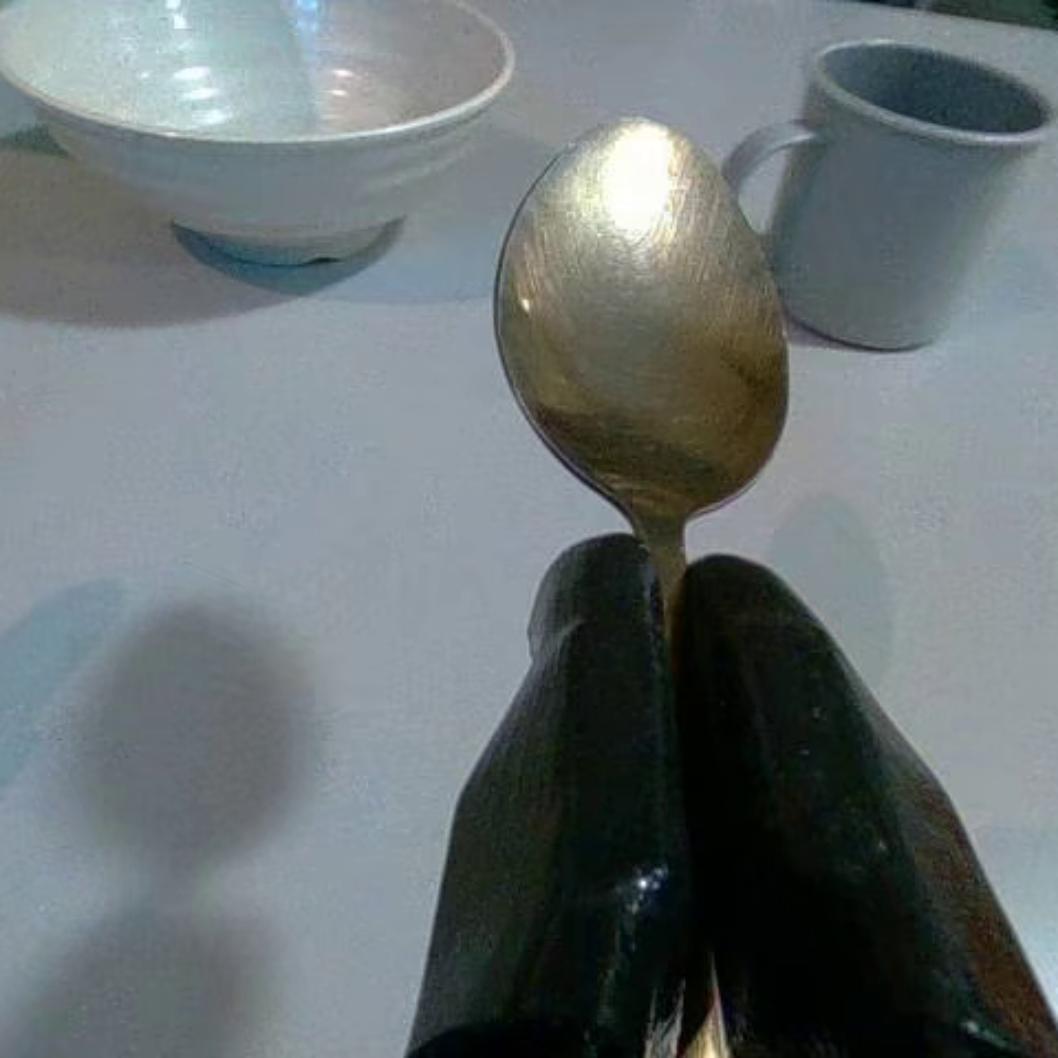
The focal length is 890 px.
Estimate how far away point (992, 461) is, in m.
0.28
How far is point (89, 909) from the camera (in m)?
0.16
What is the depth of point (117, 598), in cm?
20.6
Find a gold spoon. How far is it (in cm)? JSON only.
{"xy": [644, 320], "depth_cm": 11.6}
